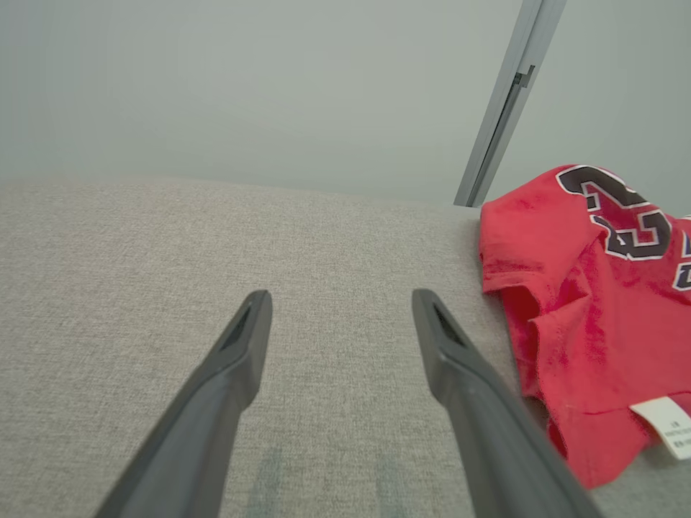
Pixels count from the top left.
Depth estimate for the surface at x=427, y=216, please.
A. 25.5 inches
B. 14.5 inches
B
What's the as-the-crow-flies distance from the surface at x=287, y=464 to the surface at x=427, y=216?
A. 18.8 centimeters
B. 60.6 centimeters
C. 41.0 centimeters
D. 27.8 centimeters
D
